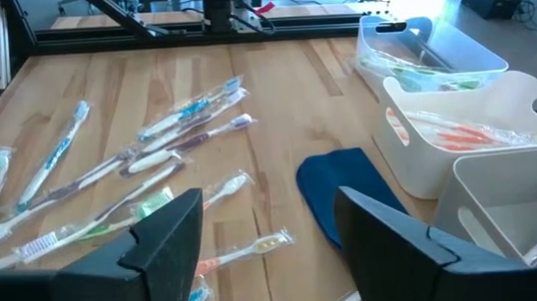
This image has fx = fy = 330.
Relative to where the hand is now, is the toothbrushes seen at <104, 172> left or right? left
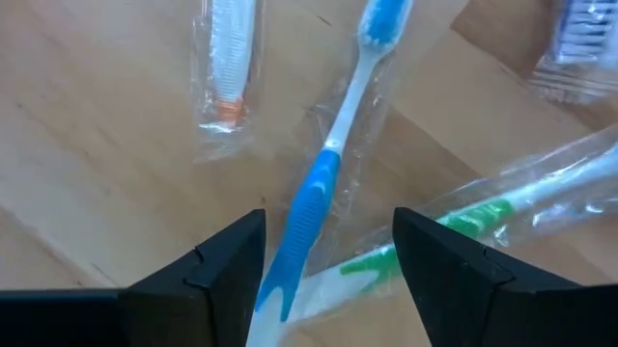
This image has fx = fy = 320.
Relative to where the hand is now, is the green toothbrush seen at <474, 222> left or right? right
